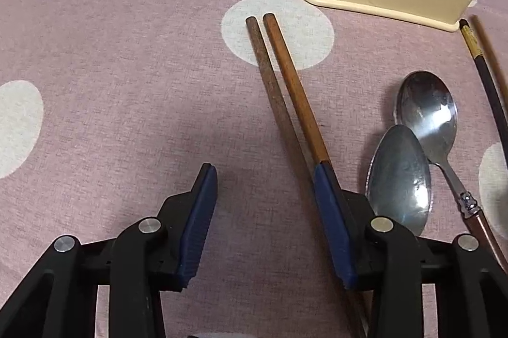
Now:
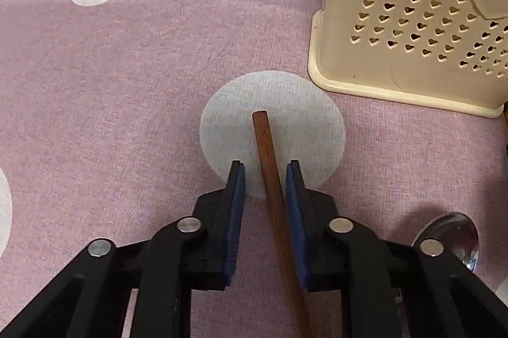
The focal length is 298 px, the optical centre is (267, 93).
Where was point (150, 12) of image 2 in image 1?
out of view
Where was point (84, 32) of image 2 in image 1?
out of view
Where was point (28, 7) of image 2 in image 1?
out of view
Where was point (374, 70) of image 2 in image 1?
out of view
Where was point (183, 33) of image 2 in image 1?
out of view
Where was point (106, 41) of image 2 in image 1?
out of view
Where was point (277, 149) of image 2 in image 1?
[283, 40]
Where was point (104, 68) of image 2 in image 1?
out of view
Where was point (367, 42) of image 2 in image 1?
out of view
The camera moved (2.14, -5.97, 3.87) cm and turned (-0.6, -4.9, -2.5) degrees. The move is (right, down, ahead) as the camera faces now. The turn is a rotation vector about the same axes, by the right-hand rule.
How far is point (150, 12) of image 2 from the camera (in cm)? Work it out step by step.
In image 1: out of view, so can't triangulate
Estimated depth ≈ 18.6 cm
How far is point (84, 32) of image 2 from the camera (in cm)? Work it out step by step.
In image 1: out of view, so can't triangulate
Estimated depth ≈ 17.7 cm
